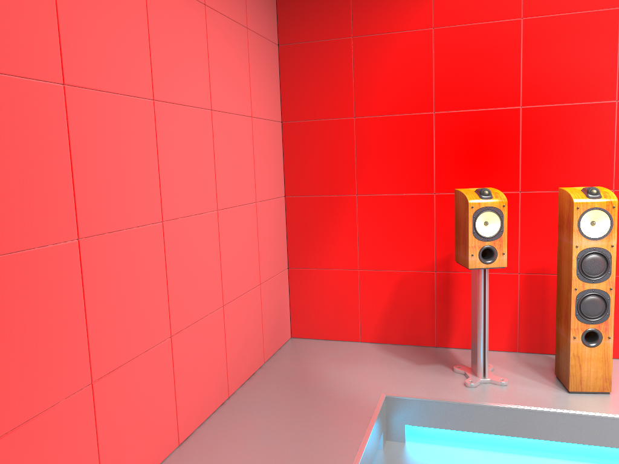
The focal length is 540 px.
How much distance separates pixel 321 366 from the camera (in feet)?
10.6

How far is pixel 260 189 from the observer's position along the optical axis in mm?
3249

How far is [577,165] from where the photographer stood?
3.10m

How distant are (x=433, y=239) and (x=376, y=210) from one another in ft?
1.33

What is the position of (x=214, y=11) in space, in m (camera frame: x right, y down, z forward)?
(-0.47, -1.11, 2.69)

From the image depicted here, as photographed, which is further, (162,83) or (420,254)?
(420,254)

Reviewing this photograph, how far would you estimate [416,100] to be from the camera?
10.9 feet

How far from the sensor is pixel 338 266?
11.9 ft

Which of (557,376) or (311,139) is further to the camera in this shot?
(311,139)

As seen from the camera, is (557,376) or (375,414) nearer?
(375,414)

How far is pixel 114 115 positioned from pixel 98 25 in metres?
0.31

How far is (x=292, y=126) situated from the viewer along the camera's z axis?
11.7 feet

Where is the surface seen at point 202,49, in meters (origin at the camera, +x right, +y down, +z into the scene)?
(-0.51, -0.88, 2.57)

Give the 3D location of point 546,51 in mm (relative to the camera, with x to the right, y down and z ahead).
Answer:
(1358, -1036, 3069)

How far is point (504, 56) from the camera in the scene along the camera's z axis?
314 cm

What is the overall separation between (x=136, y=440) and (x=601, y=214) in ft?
7.67

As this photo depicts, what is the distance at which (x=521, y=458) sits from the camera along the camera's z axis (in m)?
2.62

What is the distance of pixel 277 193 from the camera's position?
3533 millimetres

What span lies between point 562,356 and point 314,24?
2460mm

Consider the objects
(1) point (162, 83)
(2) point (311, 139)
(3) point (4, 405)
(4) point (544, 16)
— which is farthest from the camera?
(2) point (311, 139)

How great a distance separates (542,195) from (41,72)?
270 cm

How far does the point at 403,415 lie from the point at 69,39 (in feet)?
7.49

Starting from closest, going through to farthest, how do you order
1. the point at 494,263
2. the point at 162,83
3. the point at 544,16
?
the point at 162,83 < the point at 494,263 < the point at 544,16
